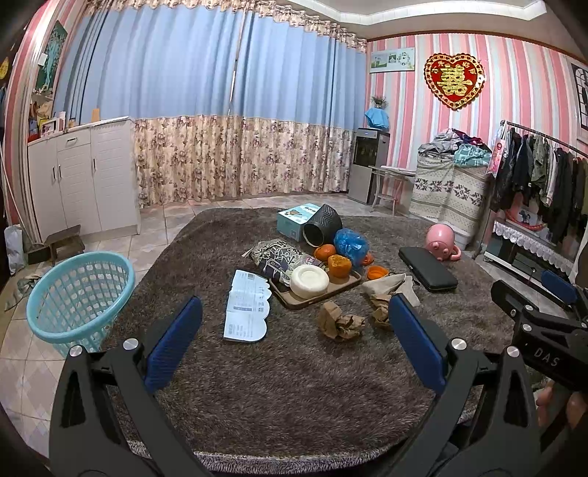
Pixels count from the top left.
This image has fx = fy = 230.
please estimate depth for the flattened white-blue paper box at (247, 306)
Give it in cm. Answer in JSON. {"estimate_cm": 27.2}
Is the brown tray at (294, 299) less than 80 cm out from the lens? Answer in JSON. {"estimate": true}
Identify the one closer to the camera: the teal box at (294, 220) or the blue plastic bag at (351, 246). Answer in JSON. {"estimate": "blue plastic bag"}
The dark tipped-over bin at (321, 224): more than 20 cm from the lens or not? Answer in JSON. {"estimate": true}
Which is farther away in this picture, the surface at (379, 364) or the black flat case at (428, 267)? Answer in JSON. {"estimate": "black flat case at (428, 267)"}
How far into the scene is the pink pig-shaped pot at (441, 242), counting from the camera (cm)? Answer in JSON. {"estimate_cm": 44.5}
